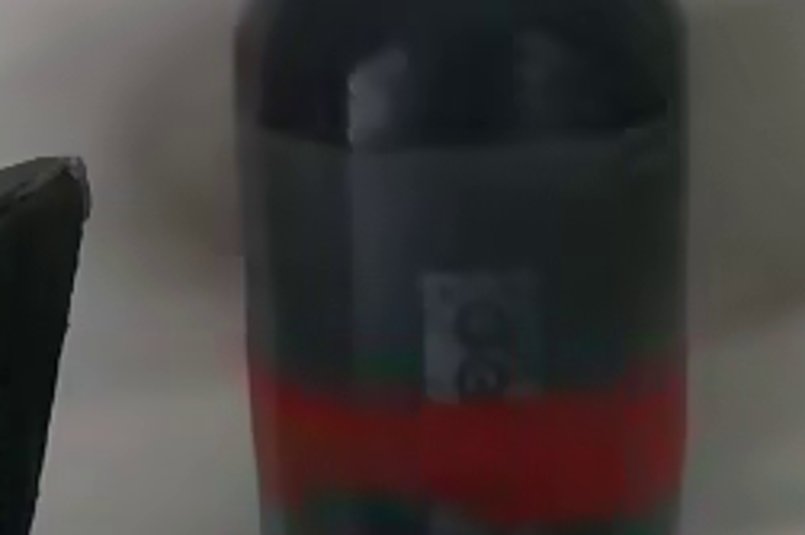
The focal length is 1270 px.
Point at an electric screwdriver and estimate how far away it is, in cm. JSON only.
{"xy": [466, 241], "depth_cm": 9.1}
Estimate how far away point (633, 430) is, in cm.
9.8
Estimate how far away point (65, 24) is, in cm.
11.0
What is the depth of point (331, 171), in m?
0.09
